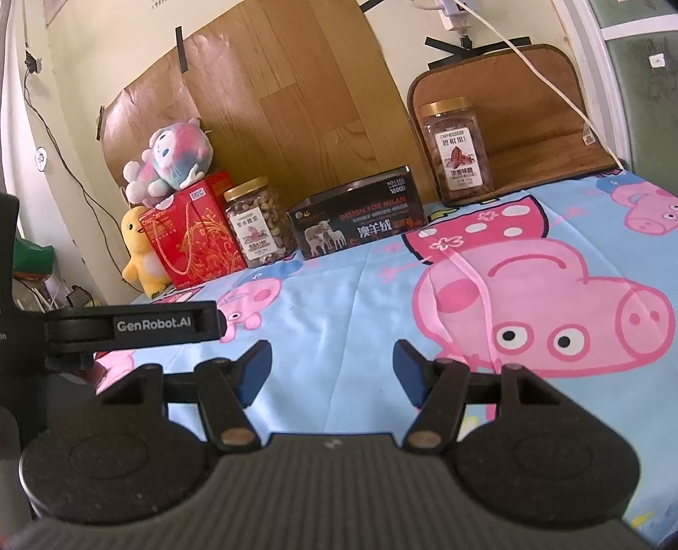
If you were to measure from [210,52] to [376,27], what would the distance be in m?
0.347

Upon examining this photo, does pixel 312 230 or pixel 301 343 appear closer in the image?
pixel 301 343

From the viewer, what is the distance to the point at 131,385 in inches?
2.78

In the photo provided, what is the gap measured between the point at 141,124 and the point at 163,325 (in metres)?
0.747

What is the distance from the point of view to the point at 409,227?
43.9cm

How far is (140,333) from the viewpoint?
0.345ft

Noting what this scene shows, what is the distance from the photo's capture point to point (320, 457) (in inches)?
1.99

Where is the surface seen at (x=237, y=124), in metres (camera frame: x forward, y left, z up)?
(0.589, 0.196, 0.312)

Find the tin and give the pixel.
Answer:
(360,224)

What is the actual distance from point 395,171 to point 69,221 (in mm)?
870

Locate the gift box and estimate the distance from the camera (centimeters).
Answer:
[193,237], 57.5 centimeters

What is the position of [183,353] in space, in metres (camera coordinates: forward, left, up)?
(0.356, 0.185, -0.101)

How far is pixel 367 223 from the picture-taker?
45.0 centimetres

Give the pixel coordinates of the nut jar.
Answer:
(259, 226)

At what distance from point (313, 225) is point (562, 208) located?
0.350m

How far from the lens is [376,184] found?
0.422 m

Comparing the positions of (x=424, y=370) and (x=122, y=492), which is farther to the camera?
(x=424, y=370)

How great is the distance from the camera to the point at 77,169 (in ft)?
2.248

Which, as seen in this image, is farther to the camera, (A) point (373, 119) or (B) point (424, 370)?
(A) point (373, 119)

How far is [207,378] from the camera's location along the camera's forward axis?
0.079 m
